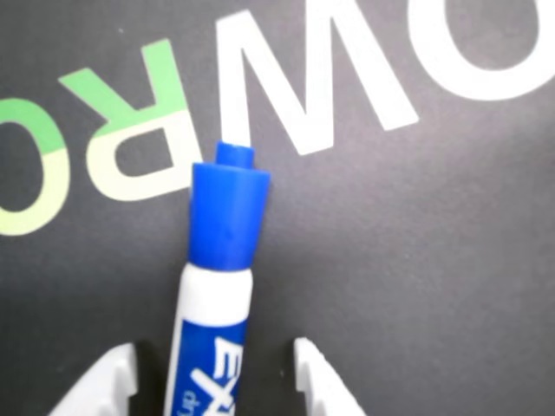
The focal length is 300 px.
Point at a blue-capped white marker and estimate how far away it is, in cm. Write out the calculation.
Position in the image: (228, 191)
Edges: (181, 277), (252, 286)
Span in pixels = √((252 − 181)² + (286 − 277)²) = 72 px
Real span ≈ 1.6 cm
Distance from the camera = focal length × real span ÷ span in pixels = 300 × 1.6 ÷ 72 = 6.7 cm
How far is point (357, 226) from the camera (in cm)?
7.7
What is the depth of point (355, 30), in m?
0.072
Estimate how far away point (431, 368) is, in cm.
7.8
